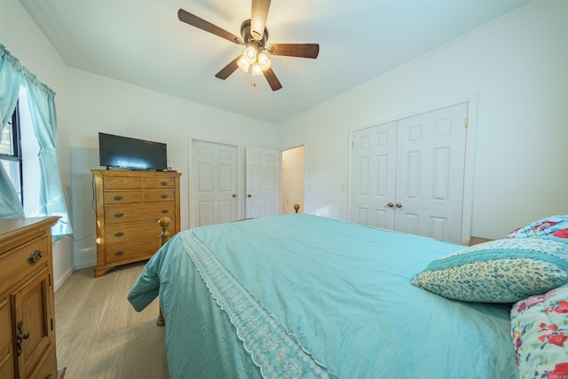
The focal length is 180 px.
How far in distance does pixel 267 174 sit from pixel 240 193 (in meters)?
0.69

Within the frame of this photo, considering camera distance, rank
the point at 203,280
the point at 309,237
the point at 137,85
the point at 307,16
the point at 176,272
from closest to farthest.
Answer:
the point at 203,280
the point at 176,272
the point at 309,237
the point at 307,16
the point at 137,85

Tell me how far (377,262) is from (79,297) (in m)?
2.63

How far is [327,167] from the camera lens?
3.01 meters

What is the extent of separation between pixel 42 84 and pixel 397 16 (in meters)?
3.16

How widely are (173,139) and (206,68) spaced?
4.33 ft

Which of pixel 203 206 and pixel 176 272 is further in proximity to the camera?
pixel 203 206

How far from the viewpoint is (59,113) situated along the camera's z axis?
2.03m

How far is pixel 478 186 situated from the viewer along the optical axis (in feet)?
5.50

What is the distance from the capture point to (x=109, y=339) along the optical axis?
1.29m

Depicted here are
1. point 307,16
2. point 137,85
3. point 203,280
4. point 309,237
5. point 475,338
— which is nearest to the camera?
point 475,338

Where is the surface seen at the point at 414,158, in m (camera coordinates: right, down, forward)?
(1.49, -0.36, 2.07)

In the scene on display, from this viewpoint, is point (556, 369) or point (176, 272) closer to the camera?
point (556, 369)

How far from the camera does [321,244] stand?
112cm

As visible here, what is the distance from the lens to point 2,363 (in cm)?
59

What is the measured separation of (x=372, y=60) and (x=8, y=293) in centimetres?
304

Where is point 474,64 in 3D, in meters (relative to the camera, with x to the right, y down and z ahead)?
(1.76, -1.15, 1.66)

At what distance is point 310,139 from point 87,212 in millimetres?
3412

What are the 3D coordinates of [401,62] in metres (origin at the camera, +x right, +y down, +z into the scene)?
(1.36, -1.47, 2.08)

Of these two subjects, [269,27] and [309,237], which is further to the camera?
[269,27]

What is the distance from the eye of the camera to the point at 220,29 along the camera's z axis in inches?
53.5

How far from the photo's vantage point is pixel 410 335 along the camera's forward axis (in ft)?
1.50

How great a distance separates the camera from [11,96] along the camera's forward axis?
48.1 inches
